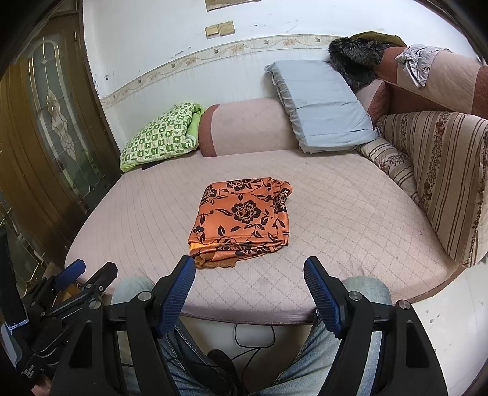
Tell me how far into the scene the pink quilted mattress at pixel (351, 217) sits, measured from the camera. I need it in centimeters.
Roughly 43.6 cm.
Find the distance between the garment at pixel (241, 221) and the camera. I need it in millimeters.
Looks like 448 mm.
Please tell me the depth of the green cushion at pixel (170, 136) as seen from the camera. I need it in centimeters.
It's roughly 83.4 cm from the lens.
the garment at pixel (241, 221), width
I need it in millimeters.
Just about 233 mm.
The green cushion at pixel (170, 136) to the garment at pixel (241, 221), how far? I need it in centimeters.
I get 65.7 cm.
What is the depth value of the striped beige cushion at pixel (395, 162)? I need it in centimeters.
It's roughly 51.2 cm from the lens.
